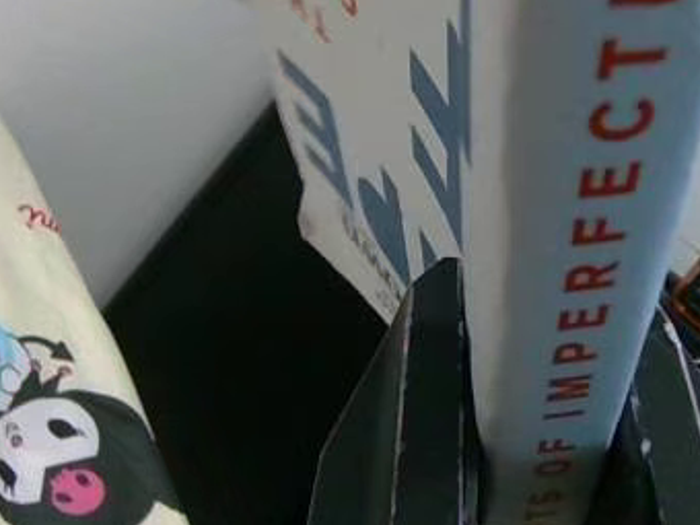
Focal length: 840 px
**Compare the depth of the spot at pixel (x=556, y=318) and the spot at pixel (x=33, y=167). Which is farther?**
spot at pixel (x=33, y=167)

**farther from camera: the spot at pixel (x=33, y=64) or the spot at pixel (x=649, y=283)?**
spot at pixel (x=33, y=64)

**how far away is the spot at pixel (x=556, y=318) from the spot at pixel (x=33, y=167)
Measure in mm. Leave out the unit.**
1121

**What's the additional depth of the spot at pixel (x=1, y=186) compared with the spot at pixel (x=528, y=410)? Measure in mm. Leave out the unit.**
878

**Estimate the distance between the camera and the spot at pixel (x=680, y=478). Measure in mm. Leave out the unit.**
66

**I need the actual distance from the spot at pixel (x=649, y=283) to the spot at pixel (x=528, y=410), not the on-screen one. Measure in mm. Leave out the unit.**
16

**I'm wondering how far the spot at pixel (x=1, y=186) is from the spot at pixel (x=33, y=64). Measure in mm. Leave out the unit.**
150

